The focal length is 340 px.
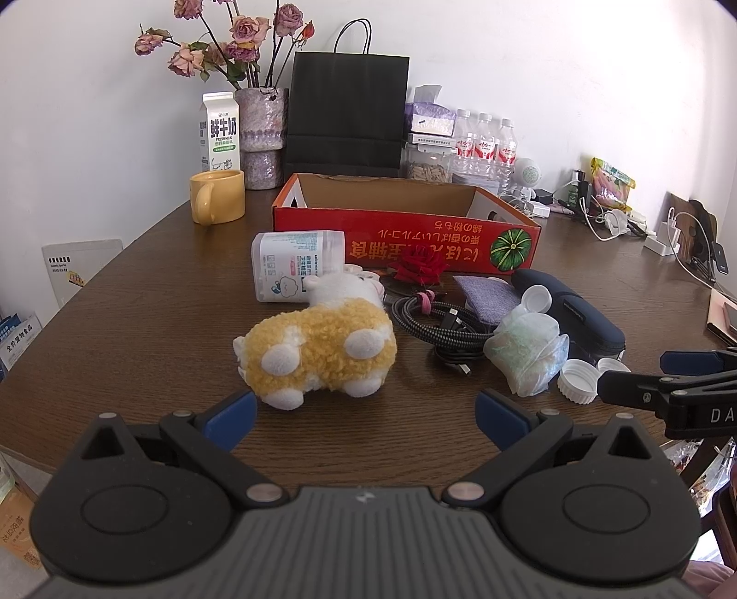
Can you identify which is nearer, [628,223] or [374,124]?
[374,124]

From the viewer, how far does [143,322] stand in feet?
0.92

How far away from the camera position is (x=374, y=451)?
0.19m

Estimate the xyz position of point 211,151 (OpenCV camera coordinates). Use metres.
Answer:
(-0.321, -0.321, 0.607)

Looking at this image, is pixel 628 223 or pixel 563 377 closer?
pixel 563 377

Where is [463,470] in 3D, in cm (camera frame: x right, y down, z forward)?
(5.8, 9.7, 18.4)

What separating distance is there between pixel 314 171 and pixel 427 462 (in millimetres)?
680

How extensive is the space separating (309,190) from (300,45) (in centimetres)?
28.9

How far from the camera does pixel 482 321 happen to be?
0.28 meters

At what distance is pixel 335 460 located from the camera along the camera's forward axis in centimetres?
18.7

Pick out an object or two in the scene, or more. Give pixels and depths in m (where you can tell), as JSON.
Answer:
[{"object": "yellow mug", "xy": [217, 196], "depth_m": 0.489}, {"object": "toppled white tub", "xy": [295, 265], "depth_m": 0.296}, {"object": "black paper bag", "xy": [346, 115], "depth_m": 0.663}, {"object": "open red cardboard box", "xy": [406, 231], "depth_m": 0.375}, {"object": "brown table", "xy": [138, 323], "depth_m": 0.278}, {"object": "coiled cable", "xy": [438, 323]}]

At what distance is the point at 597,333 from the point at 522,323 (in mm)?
94

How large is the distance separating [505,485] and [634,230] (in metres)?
1.10

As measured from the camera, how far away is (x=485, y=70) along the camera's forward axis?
0.70 meters

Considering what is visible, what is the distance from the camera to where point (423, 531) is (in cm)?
4.8

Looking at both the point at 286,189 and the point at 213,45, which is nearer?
the point at 286,189

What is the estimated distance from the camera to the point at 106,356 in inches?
9.21

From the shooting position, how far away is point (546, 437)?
0.08 m
